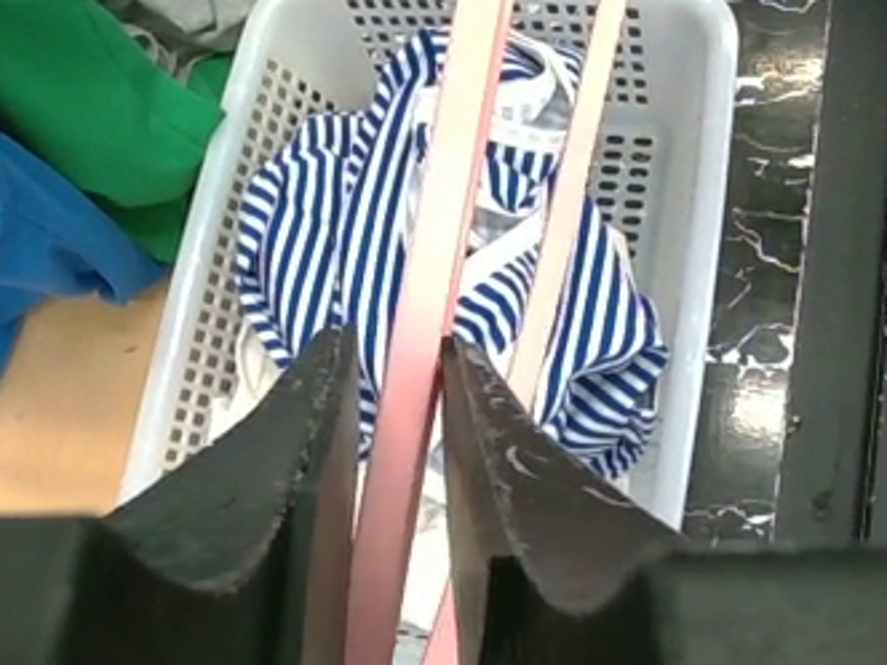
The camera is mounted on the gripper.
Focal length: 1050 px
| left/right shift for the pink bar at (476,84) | Right by 0.4 inches. |
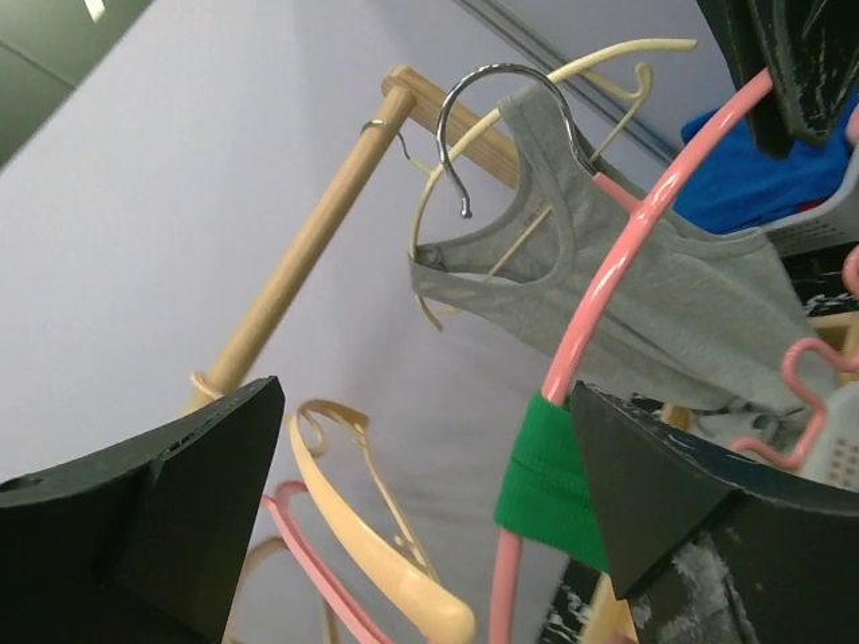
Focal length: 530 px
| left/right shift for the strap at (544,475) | Right by 1.6 inches. |
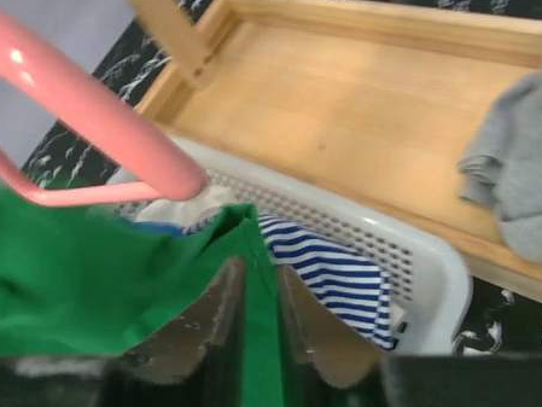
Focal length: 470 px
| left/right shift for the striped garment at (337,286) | Right by 2.3 inches. |
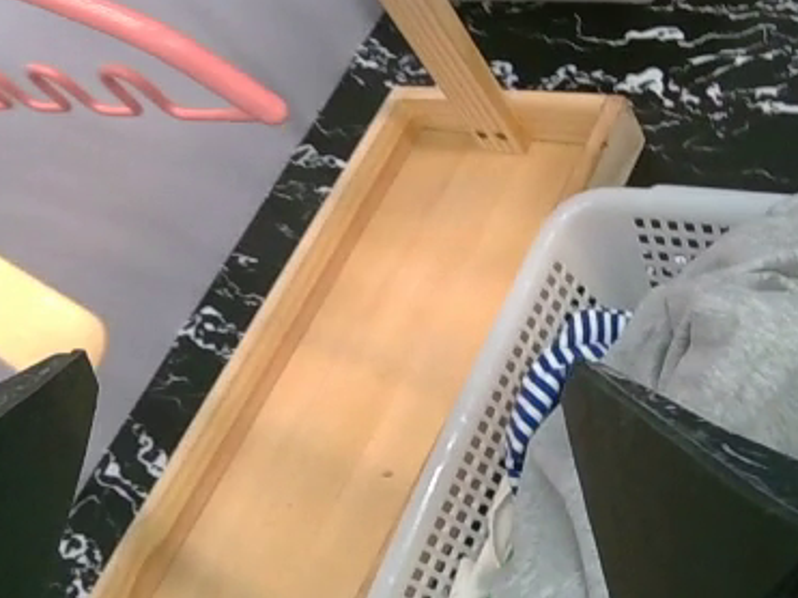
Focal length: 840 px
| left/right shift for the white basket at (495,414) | Right by 3.8 inches. |
